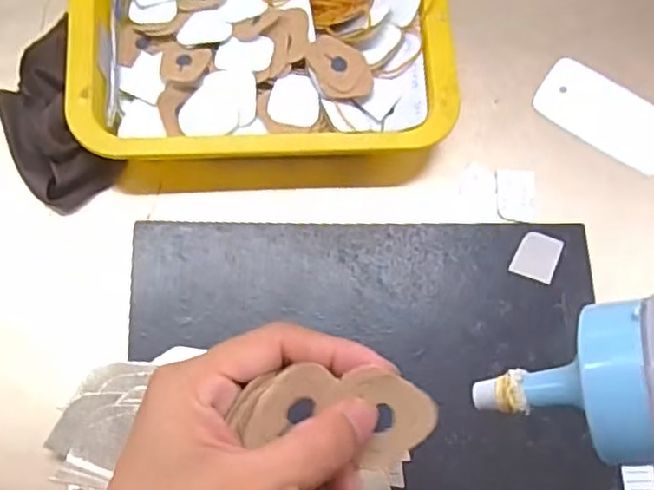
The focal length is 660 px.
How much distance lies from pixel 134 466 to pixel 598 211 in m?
0.387

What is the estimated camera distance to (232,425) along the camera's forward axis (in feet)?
0.707

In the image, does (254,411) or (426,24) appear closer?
(254,411)

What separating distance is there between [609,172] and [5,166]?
0.426 meters

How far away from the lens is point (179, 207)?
46.1cm

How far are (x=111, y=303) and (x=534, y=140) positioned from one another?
1.057 feet

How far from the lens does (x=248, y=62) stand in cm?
46.9

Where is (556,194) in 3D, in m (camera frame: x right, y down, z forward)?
(0.161, -0.033, 0.489)

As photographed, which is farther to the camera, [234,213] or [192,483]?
[234,213]

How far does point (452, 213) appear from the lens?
0.480 meters

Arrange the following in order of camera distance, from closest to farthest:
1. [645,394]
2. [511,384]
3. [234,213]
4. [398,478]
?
1. [645,394]
2. [511,384]
3. [398,478]
4. [234,213]

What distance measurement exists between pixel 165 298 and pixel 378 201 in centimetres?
16.6

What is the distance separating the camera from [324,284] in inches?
16.85

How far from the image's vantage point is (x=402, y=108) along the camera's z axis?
477 millimetres

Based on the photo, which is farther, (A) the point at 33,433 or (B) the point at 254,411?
(A) the point at 33,433

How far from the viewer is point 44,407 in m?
0.401

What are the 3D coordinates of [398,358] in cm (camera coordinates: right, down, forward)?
(4.5, 7.3, 41.5)

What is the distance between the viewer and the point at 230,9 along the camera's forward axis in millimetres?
488

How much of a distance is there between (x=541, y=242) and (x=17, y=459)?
36.5 centimetres

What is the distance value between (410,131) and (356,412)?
27.2cm

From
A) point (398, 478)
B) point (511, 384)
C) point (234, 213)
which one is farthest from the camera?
point (234, 213)

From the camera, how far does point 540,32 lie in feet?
1.742

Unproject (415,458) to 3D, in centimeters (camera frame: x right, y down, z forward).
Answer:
(5.4, 13.1, 39.6)
